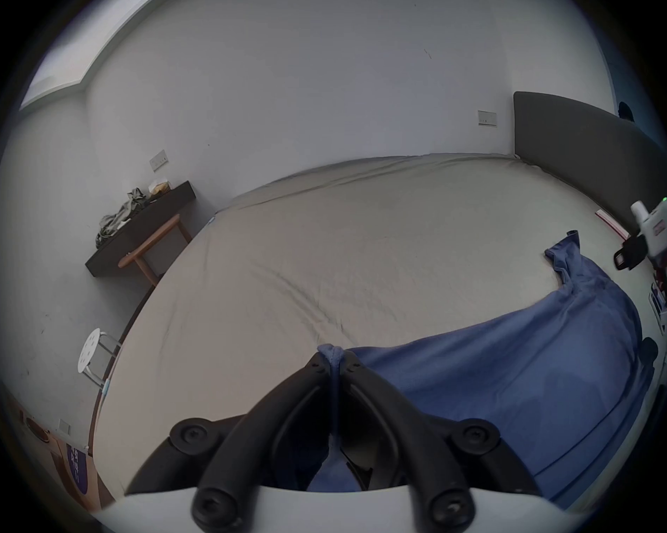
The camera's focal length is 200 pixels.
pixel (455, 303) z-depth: 265 millimetres
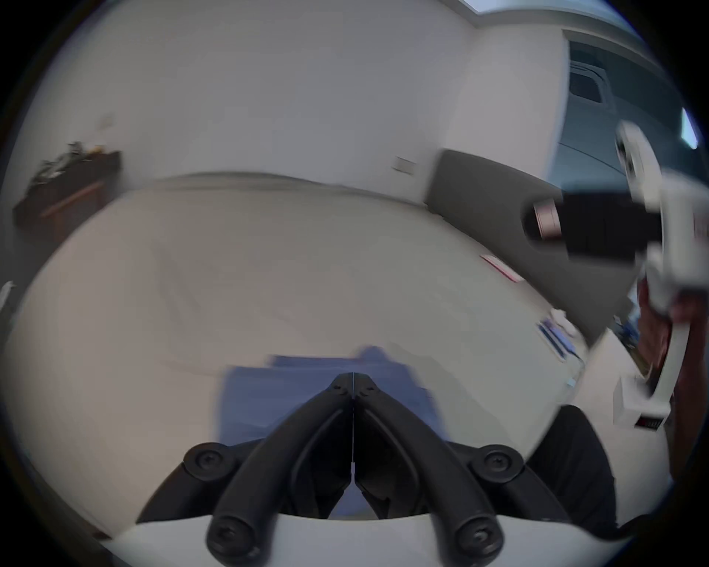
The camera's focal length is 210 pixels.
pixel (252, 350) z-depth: 250 millimetres
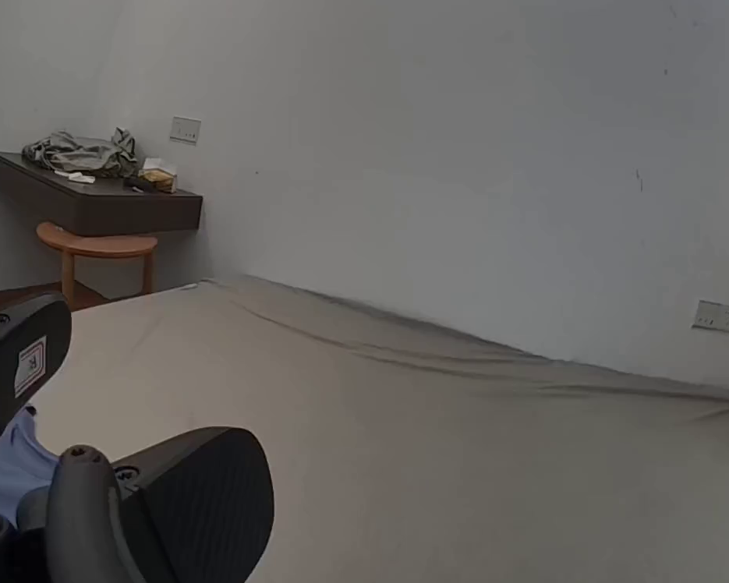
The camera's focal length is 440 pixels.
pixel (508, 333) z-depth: 1435 millimetres
